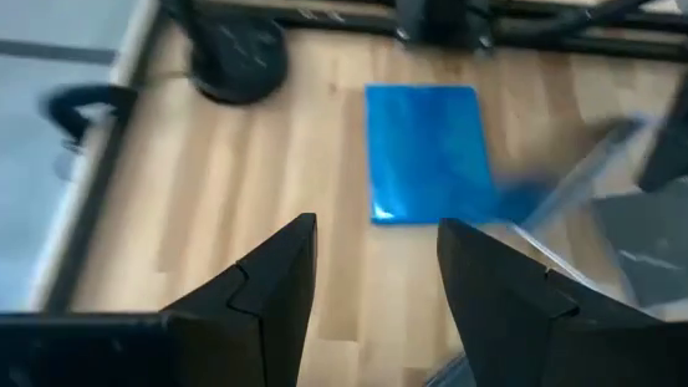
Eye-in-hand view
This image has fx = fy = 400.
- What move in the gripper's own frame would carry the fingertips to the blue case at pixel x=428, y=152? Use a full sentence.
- In the end effector's own frame, reaching the blue case at pixel x=428, y=152 takes a move of 3.0 inches to the right, 3.4 inches down and 13.4 inches forward.
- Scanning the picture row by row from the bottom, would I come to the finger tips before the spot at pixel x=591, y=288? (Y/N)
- N.
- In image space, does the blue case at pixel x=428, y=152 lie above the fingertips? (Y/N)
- Y.
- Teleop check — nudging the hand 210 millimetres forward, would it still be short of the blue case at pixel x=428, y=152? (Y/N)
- Y
